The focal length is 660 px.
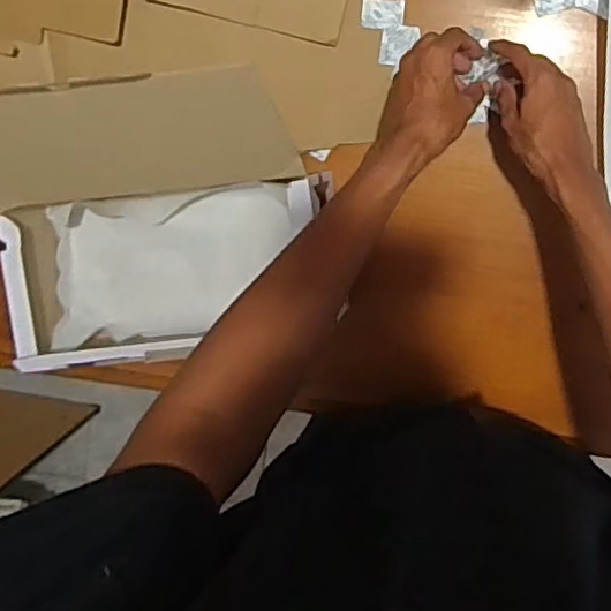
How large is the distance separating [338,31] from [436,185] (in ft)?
0.58

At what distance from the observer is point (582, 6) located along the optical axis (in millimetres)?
566

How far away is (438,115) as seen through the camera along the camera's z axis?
1.671ft

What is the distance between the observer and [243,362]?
1.432 ft

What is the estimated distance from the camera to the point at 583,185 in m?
0.49

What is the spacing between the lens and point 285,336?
44.4 centimetres

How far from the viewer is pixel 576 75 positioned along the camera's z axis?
588mm

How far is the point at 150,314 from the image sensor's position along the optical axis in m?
0.74

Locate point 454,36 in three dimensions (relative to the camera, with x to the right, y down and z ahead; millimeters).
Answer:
(127, -232, 532)

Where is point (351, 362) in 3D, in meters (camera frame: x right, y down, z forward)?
(0.051, 0.052, 0.694)

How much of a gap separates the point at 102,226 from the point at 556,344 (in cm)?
48.7

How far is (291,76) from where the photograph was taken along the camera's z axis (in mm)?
629

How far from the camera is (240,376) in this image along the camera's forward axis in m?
0.43

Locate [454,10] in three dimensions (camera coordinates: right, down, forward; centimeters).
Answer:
(14.3, -28.8, 59.8)
